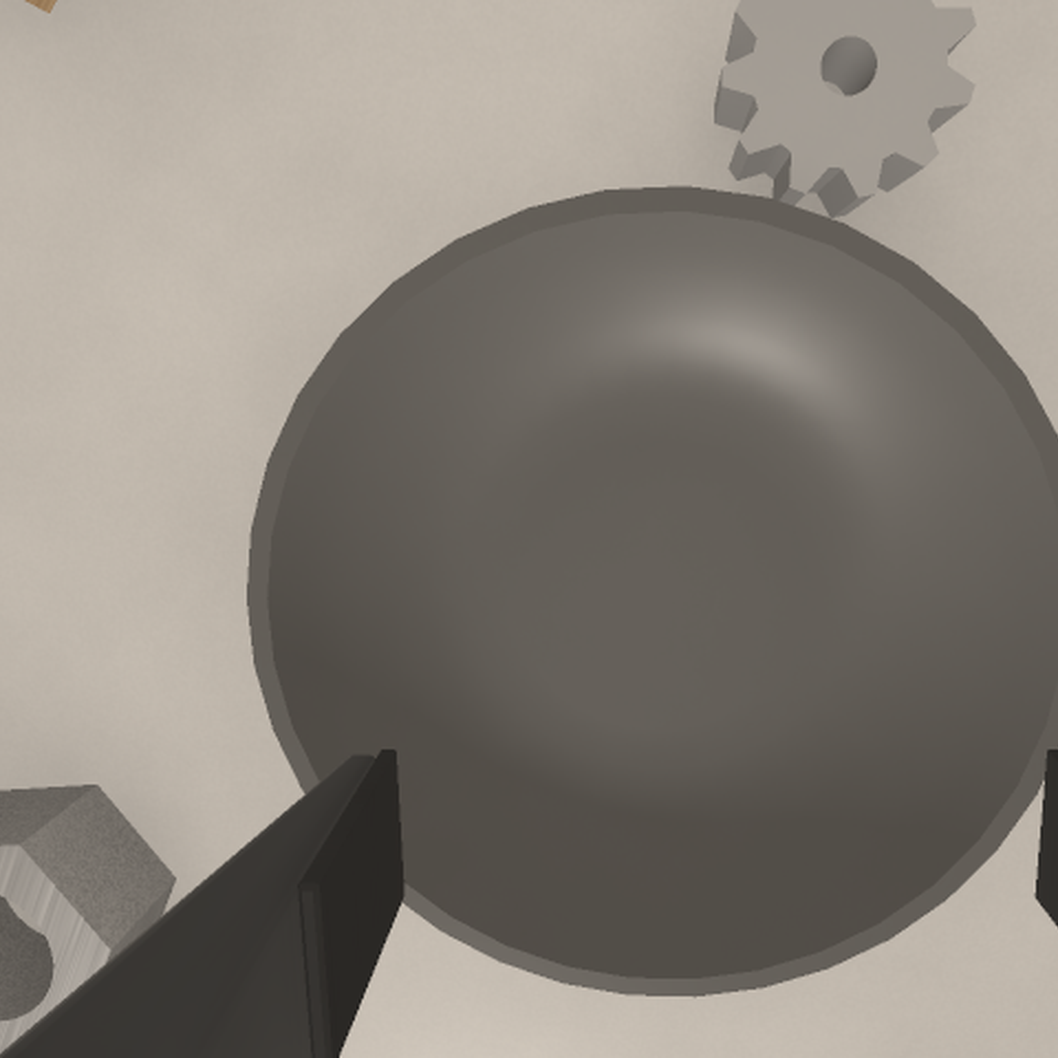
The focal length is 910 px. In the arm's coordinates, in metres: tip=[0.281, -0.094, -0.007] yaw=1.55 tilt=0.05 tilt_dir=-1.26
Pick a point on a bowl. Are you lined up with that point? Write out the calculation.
Bowl: pixel (673, 587)
Going straight down, the gripper lands at: (701, 670)
Offset right in the picture ≈ -0.004 m
Offset up in the picture ≈ 0.014 m
Picture right, in the arm's axes = (cos(yaw), sin(yaw)) = (cos(1.55), sin(1.55)) = (0.021, 1.000)
Picture up, in the arm's axes = (-sin(yaw), cos(yaw)) = (-1.000, 0.021)
Move = offset right × picture right + offset up × picture up = -0.004 × (0.021, 1.000) + 0.014 × (-1.000, 0.021) = (-0.014, -0.004) m
Target = tip + move = (0.281, -0.094) + (-0.014, -0.004) = (0.267, -0.098) m
Length of the move = √((-0.014)² + (-0.004)²) = 0.015 m
Lined up (within 0.02 m)? 0.015 < 0.02, so yes
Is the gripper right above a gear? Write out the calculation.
Gear: pixel (825, 122)
Going straight down, the gripper lands at: (701, 670)
Offset right in the picture ≈ 0.014 m
Offset up in the picture ≈ 0.078 m
Picture right, in the arm's axes = (cos(yaw), sin(yaw)) = (cos(1.55), sin(1.55)) = (0.021, 1.000)
Picture up, in the arm's axes = (-sin(yaw), cos(yaw)) = (-1.000, 0.021)
Move = offset right × picture right + offset up × picture up = 0.014 × (0.021, 1.000) + 0.078 × (-1.000, 0.021) = (-0.078, 0.016) m
Target = tip + move = (0.281, -0.094) + (-0.078, 0.016) = (0.203, -0.078) m
Length of the move = √((-0.078)² + 0.016²) = 0.080 m
Lined up (within 0.02 m)? 0.080 ≥ 0.02, so no
